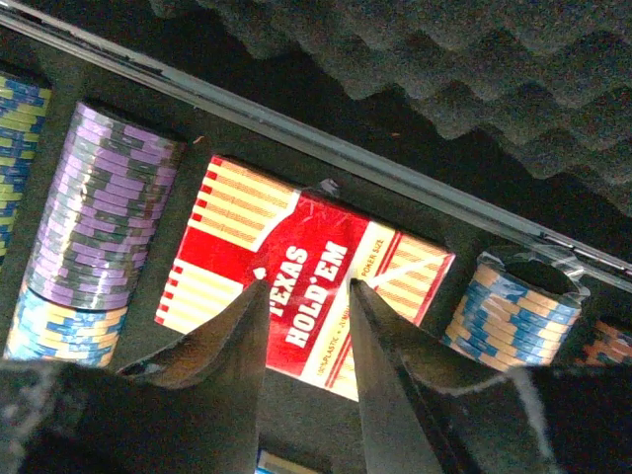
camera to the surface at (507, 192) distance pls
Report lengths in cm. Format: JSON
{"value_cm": 14.3}
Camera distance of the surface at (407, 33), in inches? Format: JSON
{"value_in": 4.2}
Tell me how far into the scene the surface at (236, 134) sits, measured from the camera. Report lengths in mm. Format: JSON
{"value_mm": 148}
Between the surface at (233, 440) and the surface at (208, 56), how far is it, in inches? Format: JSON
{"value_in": 4.5}
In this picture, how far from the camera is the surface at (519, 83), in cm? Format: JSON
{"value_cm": 10.8}
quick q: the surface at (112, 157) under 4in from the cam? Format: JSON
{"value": false}
